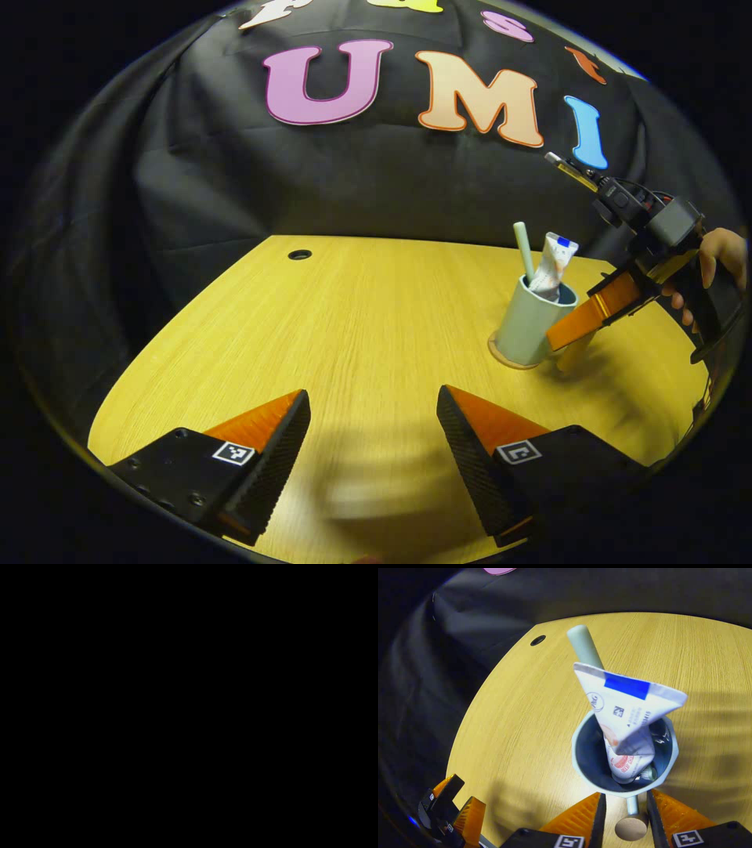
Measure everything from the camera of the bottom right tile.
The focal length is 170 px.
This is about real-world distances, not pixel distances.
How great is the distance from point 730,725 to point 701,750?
68 millimetres

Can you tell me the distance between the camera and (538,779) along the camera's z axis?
25.4 centimetres

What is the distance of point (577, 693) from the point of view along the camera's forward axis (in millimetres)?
306

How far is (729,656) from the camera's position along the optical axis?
0.612ft

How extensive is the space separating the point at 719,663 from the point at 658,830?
32.2cm

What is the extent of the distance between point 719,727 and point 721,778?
8.6 centimetres

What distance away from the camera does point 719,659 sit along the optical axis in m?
0.197

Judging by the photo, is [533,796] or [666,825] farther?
[533,796]

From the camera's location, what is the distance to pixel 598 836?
70 mm

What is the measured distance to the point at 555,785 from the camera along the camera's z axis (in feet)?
0.768

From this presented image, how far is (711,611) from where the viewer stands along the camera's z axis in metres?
0.218

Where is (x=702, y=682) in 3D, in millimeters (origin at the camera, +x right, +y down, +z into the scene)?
(218, -55, 197)

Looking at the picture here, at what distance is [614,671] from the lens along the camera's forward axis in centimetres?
29.4

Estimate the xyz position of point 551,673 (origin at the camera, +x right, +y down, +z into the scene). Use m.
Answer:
(-0.035, -0.087, 0.369)

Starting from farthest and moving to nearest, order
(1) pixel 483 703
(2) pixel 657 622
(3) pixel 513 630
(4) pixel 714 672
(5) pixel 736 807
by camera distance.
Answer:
(3) pixel 513 630
(1) pixel 483 703
(2) pixel 657 622
(4) pixel 714 672
(5) pixel 736 807

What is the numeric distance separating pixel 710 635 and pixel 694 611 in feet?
0.307

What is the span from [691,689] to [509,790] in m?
0.384

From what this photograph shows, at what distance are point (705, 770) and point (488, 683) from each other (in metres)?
0.597

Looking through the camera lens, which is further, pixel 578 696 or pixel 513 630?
pixel 513 630

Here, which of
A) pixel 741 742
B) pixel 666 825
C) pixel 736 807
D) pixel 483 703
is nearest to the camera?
pixel 666 825

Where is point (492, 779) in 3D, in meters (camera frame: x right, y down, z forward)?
(-0.172, 0.161, 0.304)

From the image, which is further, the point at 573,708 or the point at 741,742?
the point at 573,708

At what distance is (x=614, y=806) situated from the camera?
17.6cm
